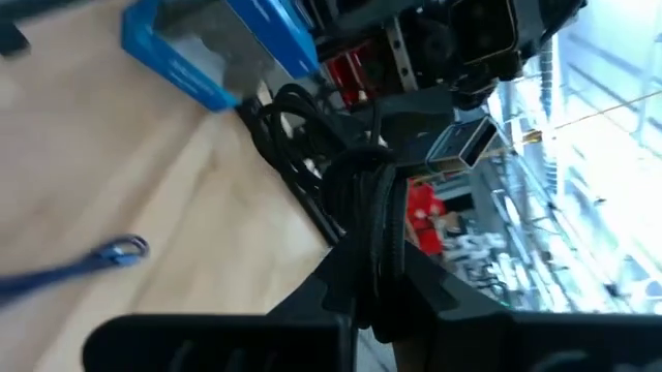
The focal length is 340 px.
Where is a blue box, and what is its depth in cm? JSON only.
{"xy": [214, 42], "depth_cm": 41.4}
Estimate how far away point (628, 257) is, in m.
3.889
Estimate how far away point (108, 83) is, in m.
0.352
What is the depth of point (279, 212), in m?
0.624
